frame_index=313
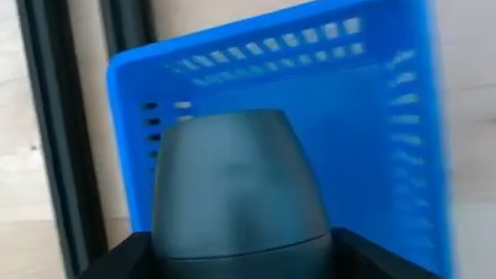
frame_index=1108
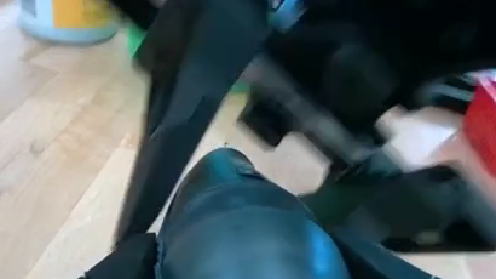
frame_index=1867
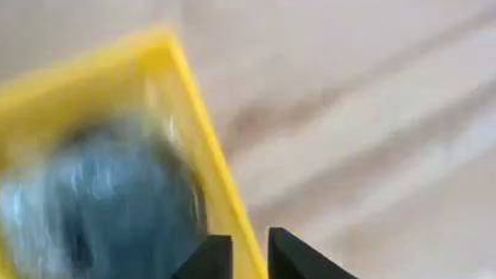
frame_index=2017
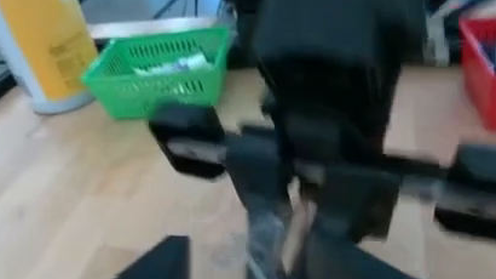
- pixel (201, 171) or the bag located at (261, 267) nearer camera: the bag located at (261, 267)
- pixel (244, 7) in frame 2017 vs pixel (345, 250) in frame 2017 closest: pixel (345, 250) in frame 2017
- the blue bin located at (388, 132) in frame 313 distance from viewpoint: 17.4 centimetres
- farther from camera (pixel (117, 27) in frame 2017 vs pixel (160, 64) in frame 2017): pixel (117, 27) in frame 2017
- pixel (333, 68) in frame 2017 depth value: 14.2 centimetres
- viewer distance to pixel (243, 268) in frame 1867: 21.0 centimetres
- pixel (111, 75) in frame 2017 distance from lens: 46.8 centimetres
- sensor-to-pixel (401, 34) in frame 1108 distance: 12.9 centimetres
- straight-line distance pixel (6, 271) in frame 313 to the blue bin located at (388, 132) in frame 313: 28.1 centimetres
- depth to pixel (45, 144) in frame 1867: 21.1 centimetres
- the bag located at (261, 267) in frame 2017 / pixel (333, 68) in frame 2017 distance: 7.7 centimetres
